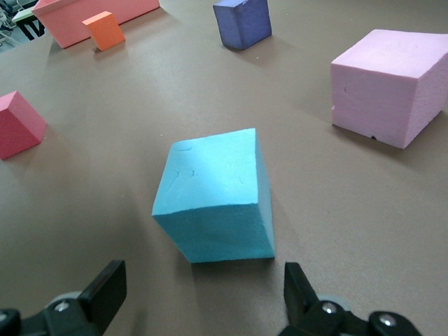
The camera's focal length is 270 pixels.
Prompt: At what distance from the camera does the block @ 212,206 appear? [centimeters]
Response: 14

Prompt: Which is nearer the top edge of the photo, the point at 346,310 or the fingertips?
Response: the fingertips

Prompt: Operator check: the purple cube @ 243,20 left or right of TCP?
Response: right

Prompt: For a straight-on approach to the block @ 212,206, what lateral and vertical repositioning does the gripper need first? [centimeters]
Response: 0 right / 4 up

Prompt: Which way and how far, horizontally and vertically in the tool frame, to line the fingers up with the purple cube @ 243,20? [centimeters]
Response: 4 right / 25 up

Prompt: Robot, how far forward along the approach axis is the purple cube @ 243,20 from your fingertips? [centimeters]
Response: 26

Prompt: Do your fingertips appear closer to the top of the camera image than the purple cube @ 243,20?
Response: no

